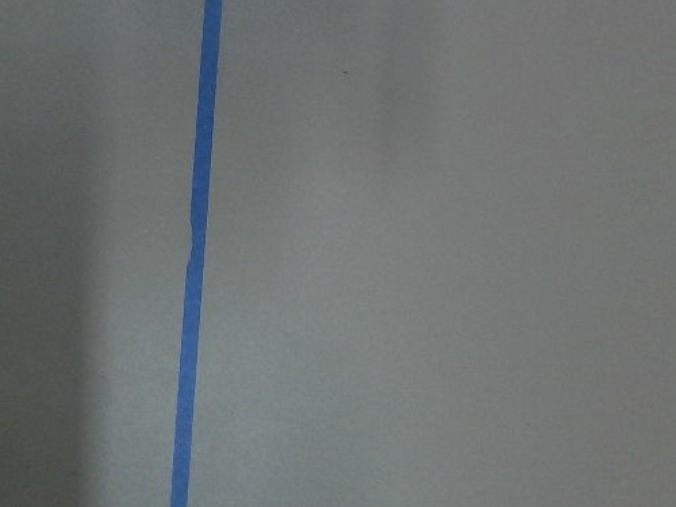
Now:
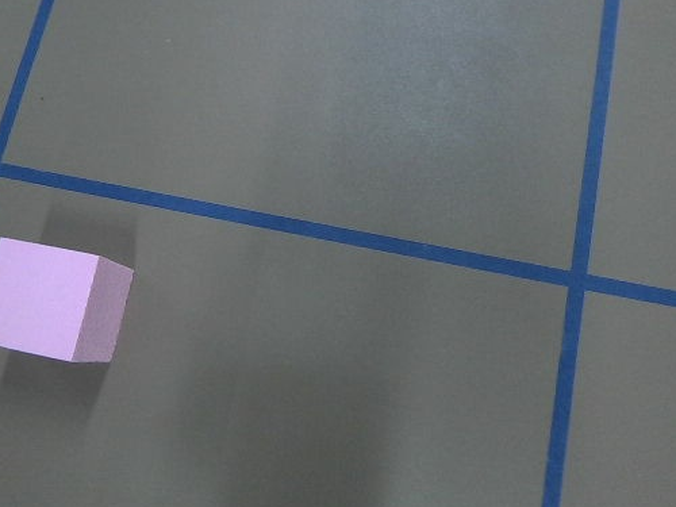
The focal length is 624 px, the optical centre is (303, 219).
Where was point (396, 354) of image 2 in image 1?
[32, 13]
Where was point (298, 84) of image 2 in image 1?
out of view
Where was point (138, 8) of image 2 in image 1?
out of view
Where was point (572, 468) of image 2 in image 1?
[226, 107]
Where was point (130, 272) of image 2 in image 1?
out of view
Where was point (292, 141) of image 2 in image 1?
out of view
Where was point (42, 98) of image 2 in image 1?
out of view
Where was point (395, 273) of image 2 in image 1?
out of view
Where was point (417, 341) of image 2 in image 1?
out of view
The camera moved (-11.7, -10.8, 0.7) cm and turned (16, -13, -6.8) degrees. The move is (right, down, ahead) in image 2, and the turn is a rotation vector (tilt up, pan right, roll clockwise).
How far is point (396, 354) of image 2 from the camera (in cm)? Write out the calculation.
In image 1: (32, 13)
Lens distortion: small
With the camera's turn undone = (32, 13) rotated by (-16, 13, 6.8) degrees = (211, 182)
Disparity in x = 211 − 396 = -185 px
Pixels from centre = 211 − 303 = -92 px
Depth = (focal length × move right − pixels from centre × move ahead) / disparity = (624 × (-11.7) − (-92) × 0.7) / (-185) = (-7300.8 − (-64.4)) / (-185) = -7236.4 / (-185) = 39.1 cm
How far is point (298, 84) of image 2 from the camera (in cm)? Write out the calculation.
In image 1: out of view, so can't triangulate
Depth by eye ≈ 43.4 cm
